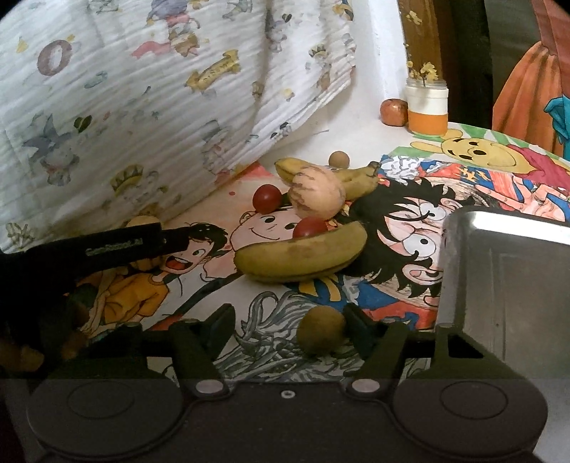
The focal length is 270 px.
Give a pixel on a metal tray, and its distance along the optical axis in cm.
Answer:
[506, 285], 14.8 cm

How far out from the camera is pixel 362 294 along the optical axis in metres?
0.18

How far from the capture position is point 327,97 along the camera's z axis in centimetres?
35.7

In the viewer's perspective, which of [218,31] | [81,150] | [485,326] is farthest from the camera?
[218,31]

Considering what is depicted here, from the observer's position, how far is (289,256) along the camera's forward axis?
0.18 meters

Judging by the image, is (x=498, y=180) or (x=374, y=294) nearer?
(x=374, y=294)

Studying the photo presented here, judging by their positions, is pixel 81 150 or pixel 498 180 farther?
pixel 498 180

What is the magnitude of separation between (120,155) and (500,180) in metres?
0.41

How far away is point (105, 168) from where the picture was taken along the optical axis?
0.20 meters

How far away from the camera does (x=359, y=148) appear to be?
0.40 m

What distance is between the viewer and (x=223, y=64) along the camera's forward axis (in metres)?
0.23

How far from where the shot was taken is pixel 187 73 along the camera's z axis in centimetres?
21.1

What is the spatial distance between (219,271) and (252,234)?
5.4 centimetres

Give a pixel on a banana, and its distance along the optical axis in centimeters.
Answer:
(303,258), 18.2 centimeters

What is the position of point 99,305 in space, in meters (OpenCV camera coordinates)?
(-0.181, 0.057, 0.205)

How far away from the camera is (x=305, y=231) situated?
216 mm

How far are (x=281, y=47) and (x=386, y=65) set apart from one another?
31.4 centimetres

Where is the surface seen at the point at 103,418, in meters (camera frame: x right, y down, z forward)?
(-0.039, 0.036, 0.037)

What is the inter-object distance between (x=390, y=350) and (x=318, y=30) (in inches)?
15.86
